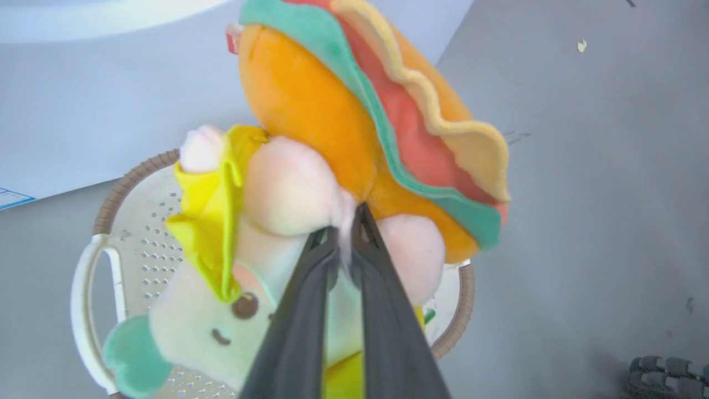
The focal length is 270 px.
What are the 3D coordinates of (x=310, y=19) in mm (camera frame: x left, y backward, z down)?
(12, -78, -51)

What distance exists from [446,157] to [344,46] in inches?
1.96

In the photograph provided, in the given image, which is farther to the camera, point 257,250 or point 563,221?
point 563,221

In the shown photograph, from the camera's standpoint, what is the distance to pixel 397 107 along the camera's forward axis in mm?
87

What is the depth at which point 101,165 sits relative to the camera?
1.007 feet

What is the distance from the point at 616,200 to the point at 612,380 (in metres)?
0.297

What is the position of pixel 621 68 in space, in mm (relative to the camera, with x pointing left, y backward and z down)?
(-634, -589, -291)

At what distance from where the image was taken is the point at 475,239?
11.3 centimetres

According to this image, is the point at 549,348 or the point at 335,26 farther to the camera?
the point at 549,348

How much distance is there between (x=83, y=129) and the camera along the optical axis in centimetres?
24.8

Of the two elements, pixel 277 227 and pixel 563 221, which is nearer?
pixel 277 227

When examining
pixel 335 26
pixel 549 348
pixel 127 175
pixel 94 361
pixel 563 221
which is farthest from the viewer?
pixel 563 221

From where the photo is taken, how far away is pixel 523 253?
1.368 ft

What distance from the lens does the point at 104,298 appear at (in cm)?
32.8

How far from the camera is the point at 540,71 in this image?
552 millimetres

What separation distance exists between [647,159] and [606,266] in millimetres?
275

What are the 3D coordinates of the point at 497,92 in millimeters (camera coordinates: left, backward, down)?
(-287, -517, -195)

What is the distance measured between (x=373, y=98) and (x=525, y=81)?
60.5cm

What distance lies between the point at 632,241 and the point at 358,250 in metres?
0.612

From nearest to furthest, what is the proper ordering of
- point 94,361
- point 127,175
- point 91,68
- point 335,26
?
point 335,26, point 94,361, point 91,68, point 127,175

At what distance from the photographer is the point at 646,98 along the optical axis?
1.863ft

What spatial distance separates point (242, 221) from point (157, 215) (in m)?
0.237

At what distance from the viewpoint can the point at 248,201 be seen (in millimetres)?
91
